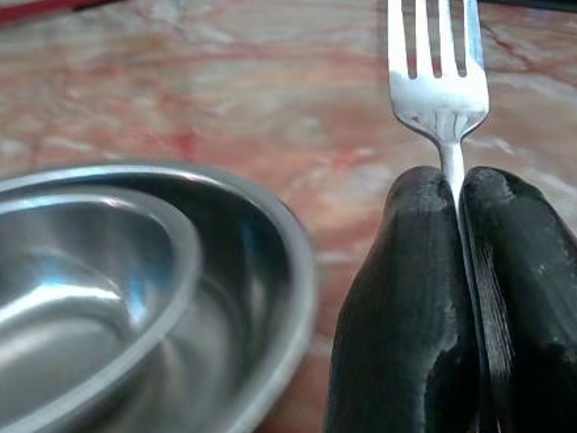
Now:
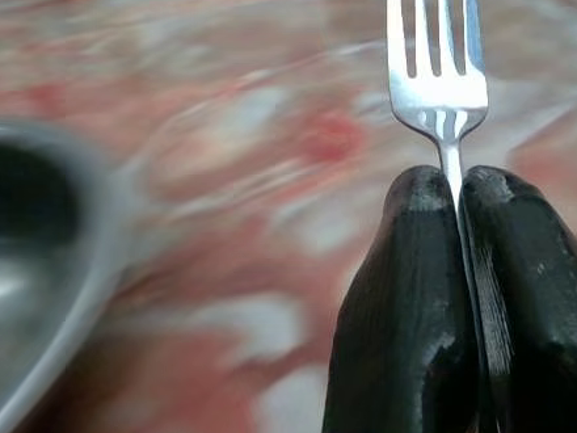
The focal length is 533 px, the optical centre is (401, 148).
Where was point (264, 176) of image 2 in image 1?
hidden
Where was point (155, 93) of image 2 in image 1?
[280, 155]
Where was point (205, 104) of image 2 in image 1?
[324, 170]
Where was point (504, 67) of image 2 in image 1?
out of view
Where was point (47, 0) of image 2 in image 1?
[173, 58]
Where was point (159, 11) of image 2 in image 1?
[272, 81]
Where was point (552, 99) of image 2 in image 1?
out of view
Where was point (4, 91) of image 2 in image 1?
[153, 134]
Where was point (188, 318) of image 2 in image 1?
hidden
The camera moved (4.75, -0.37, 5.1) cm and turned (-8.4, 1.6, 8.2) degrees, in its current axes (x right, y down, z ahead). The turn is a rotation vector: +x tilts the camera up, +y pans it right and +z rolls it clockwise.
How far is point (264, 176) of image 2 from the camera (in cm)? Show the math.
Match in image 1: hidden, so can't triangulate
Estimated depth ≈ 23.6 cm
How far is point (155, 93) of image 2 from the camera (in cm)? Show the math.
Match in image 1: (280, 155)
Lens distortion: small
Corrected for the turn = (280, 155) rotated by (8.4, -1.6, -8.2) degrees = (260, 95)
Shift in x = 260 − 155 = 105 px
Pixels from centre = 260 − 401 = -141 px
Depth = (focal length × move right − pixels from centre × move ahead) ÷ shift = (533 × 4.75 − (-141) × 5.1) ÷ 105 = (2531.75 − (-719.1)) ÷ 105 = 3250.85 ÷ 105 = 31.0 cm
